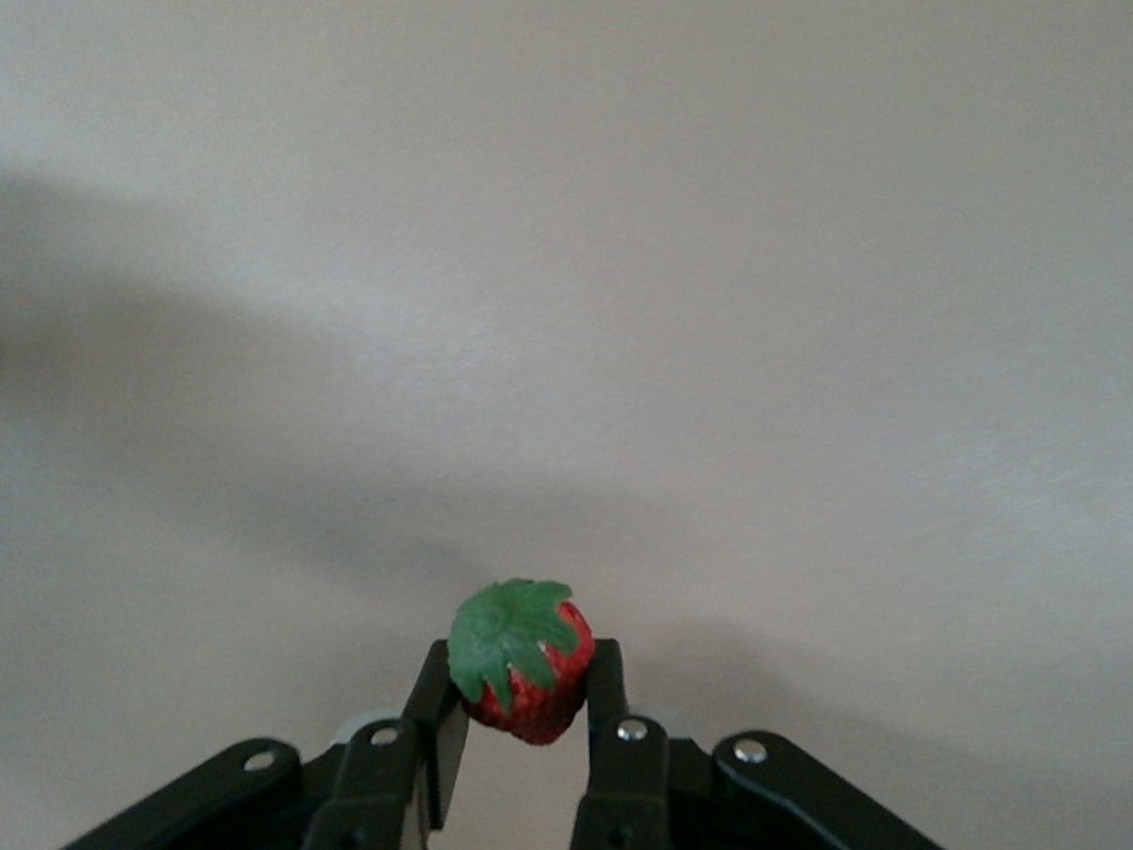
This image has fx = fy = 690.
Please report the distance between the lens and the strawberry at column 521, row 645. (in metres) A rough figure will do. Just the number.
0.14
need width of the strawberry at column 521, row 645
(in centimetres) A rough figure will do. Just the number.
3
